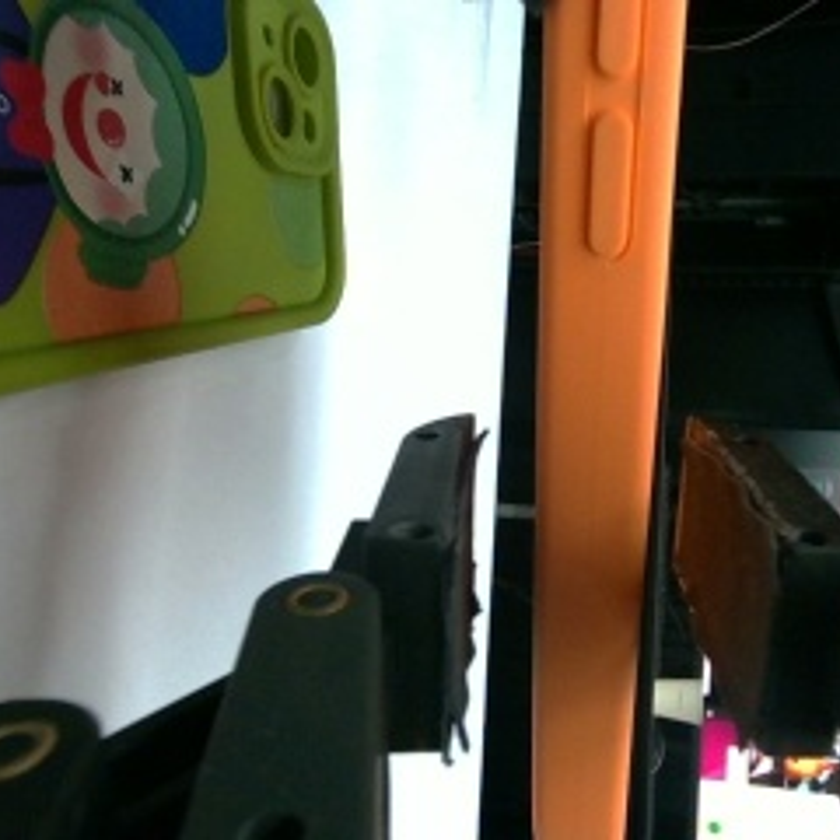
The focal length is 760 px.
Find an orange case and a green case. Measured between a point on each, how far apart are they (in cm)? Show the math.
Orange case: pixel (607, 351), depth ≈ 9.2 cm
Green case: pixel (61, 194), depth ≈ 10.6 cm
Gap in the image plane ≈ 7.8 cm
Depth gap = 10.6 − 9.2 = 1.4 cm
Distance = √(gap in the image plane² + depth gap²) = √(7.8² + 1.4²) = 7.9 cm
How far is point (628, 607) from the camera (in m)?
0.099
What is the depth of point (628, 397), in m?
0.093
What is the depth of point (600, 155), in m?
0.071
